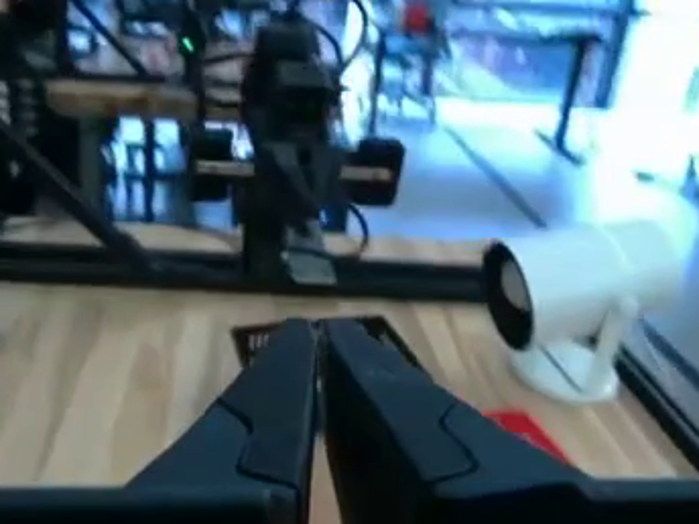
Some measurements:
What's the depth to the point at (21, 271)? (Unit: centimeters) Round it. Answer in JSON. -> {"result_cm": 73}
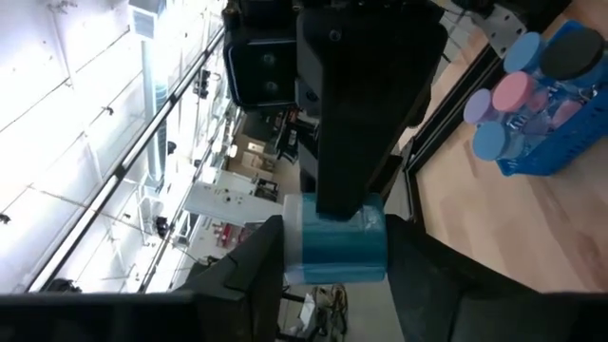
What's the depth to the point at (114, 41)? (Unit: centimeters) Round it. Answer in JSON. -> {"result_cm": 345}
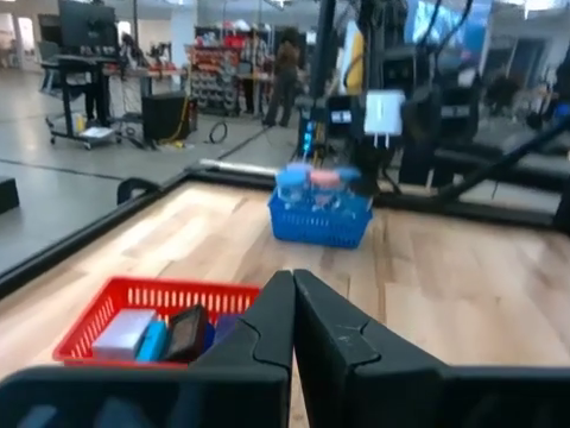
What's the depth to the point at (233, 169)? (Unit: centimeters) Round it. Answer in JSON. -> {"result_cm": 87}
